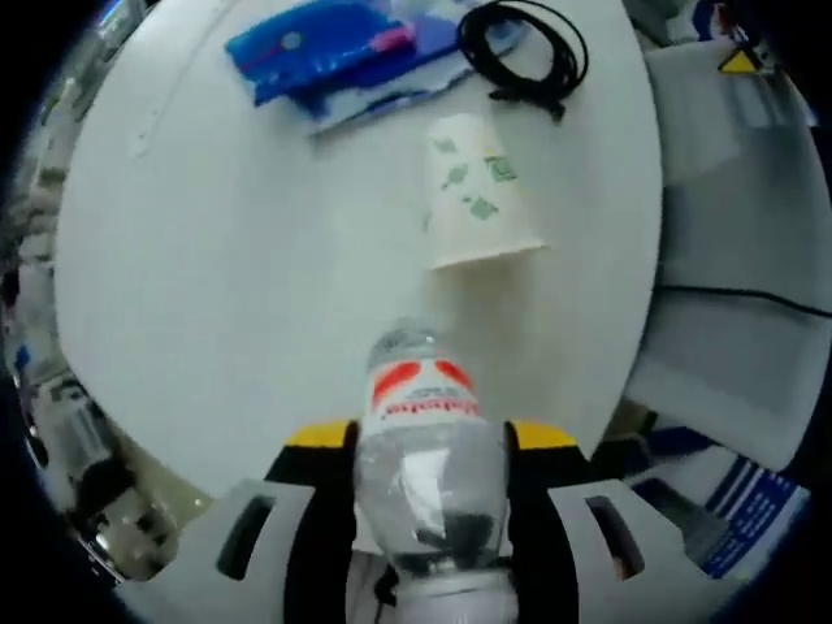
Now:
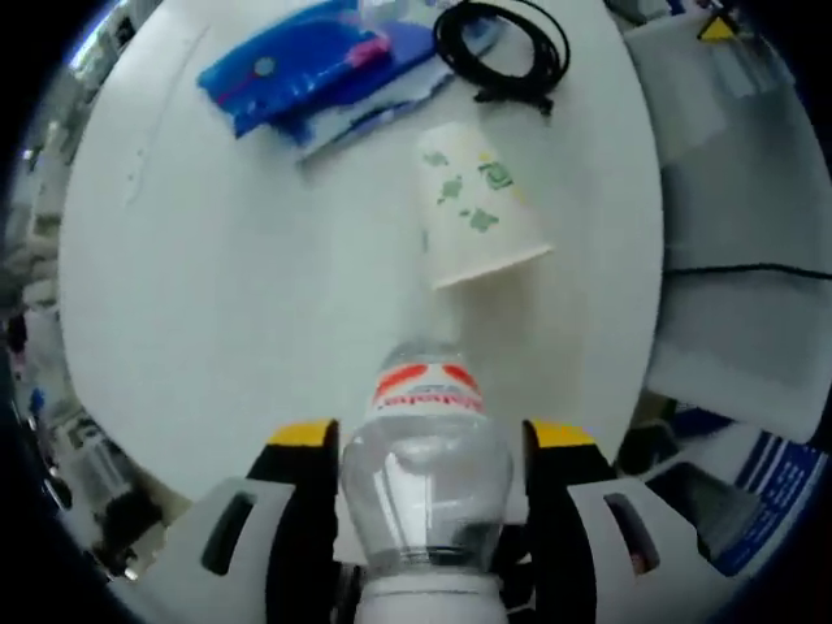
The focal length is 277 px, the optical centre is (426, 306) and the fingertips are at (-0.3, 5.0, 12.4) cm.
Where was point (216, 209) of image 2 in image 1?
[227, 174]
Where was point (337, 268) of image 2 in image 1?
[340, 241]
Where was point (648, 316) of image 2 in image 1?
[635, 325]
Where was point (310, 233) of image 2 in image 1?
[316, 205]
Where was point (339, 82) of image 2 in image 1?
[361, 65]
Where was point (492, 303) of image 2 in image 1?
[485, 292]
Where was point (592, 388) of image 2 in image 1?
[574, 388]
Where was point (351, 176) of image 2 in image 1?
[363, 154]
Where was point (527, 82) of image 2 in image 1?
[542, 86]
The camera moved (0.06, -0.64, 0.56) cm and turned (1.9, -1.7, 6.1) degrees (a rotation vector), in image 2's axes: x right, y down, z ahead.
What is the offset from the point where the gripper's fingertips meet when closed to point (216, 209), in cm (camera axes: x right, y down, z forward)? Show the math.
Same point in image 1: (227, 174)
Lens distortion: too large to triangulate
Estimated depth ≈ 17.3 cm
Right of the camera ≈ -17.9 cm
Down from the camera ≈ -8.2 cm
From the fingertips = (right, down, depth) - fingertips = (-17.9, -8.2, 17.3) - (-0.3, 5.0, 12.4) = (-17.6, -13.2, 4.9) cm
Between the fingers? no
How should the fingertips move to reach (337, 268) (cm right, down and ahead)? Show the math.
Same point in image 1: (340, 241)
Lens distortion: small
Without the rotation = (340, 241) rotated by (-1.9, 1.7, -6.1) degrees = (344, 260)
Disparity in y = 260 - 268 = -8 px, too small to triangulate
Estimated depth ≈ 18.2 cm
Right of the camera ≈ -6.2 cm
Down from the camera ≈ -2.6 cm
From the fingertips = (right, down, depth) - fingertips = (-6.2, -2.6, 18.2) - (-0.3, 5.0, 12.4) = (-5.9, -7.6, 5.8) cm
Between the fingers? no
